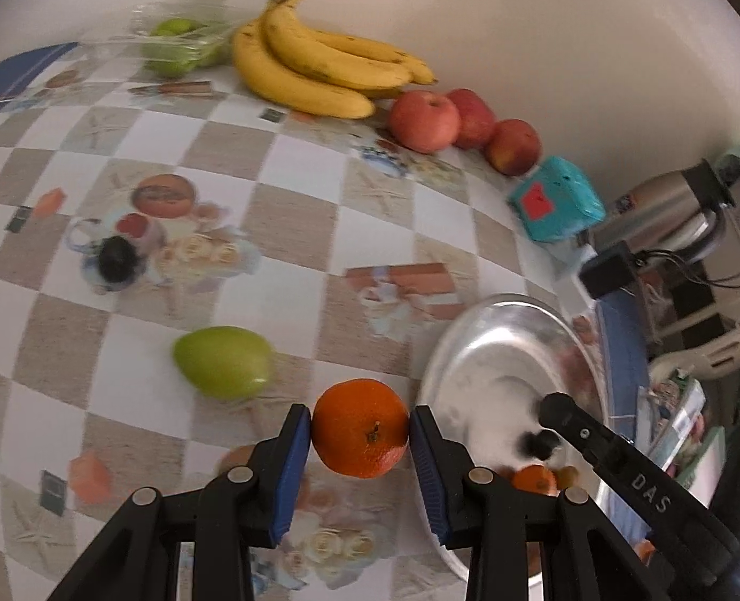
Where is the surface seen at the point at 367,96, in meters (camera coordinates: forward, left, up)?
(0.302, 0.000, 0.218)

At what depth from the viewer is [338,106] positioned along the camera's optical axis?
275mm

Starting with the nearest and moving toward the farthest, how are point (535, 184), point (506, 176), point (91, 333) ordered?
point (91, 333), point (535, 184), point (506, 176)

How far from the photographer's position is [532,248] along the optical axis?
13.63 inches

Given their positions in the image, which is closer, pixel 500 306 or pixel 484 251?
pixel 500 306

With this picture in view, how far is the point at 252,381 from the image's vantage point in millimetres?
150

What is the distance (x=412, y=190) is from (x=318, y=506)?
0.865ft

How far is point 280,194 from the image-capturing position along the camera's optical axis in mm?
231

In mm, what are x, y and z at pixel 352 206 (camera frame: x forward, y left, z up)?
(254, 13, 75)

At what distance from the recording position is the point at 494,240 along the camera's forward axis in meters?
0.315

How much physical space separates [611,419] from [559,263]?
20.9 centimetres

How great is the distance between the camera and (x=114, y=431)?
129mm

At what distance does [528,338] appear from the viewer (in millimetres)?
270

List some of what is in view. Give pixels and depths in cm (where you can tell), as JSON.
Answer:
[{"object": "steel bowl", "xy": [462, 345]}, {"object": "teal package", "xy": [557, 202], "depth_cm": 30.7}, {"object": "dark fruit", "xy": [116, 260], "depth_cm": 14.8}, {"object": "orange mandarin", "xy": [360, 425], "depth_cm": 10.9}, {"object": "steel thermos", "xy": [665, 211]}, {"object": "green fruit", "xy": [223, 362], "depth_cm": 14.2}]

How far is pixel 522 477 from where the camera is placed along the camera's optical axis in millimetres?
200

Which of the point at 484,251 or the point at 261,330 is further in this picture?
the point at 484,251

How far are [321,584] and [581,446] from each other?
16.5 centimetres

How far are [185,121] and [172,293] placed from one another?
0.546 feet
